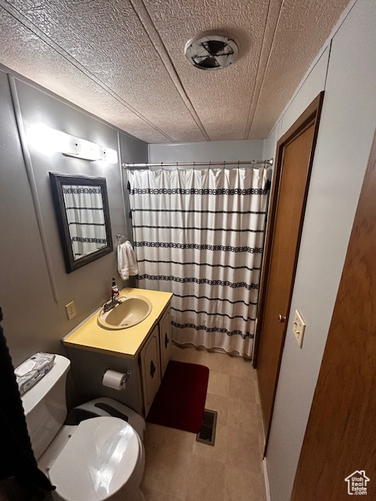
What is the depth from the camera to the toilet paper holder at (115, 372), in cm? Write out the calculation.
Opposite edges: (104, 373), (130, 376)
Actual size across the view ≈ 18.6 cm
Apparent size = sqrt((130 - 104)^2 + (376 - 373)^2) = 26 px
Focal length ≈ 200 px
Depth = focal length * actual size / apparent size = 200 * 18.6 / 26 = 143.1 cm
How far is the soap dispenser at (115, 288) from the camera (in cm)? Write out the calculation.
Opposite edges: (114, 277), (113, 297)
Actual size across the view ≈ 18.0 cm
Apparent size = sqrt((114 - 113)^2 + (297 - 277)^2) = 20 px
Depth = focal length * actual size / apparent size = 200 * 18.0 / 20 = 180.0 cm
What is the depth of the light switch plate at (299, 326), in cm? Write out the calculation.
Opposite edges: (295, 310), (301, 348)
Actual size across the view ≈ 17.9 cm
Apparent size = sqrt((301 - 295)^2 + (348 - 310)^2) = 38 px
Depth = focal length * actual size / apparent size = 200 * 17.9 / 38 = 94.2 cm
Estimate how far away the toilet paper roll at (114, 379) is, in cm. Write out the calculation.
Opposite edges: (102, 377), (126, 383)
Actual size across the view ≈ 16.3 cm
Apparent size = sqrt((126 - 102)^2 + (383 - 377)^2) = 25 px
Depth = focal length * actual size / apparent size = 200 * 16.3 / 25 = 130.4 cm
